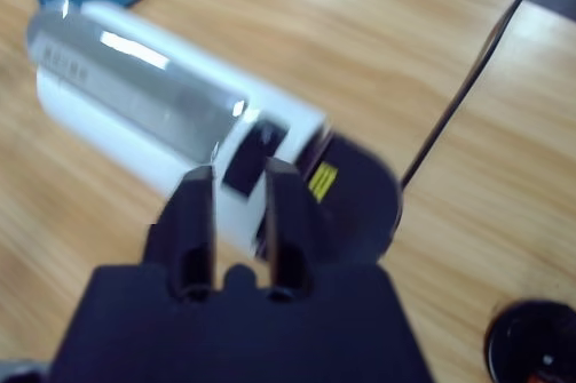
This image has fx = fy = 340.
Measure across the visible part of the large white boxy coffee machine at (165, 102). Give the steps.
True span ≈ 28.5 cm
Opposite edges: (35, 16), (384, 249)
Span in pixels = √((384 − 35)² + (249 − 16)²) = 420 px
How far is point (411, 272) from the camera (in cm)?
36.7
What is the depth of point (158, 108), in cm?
20.9
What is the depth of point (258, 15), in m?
0.46
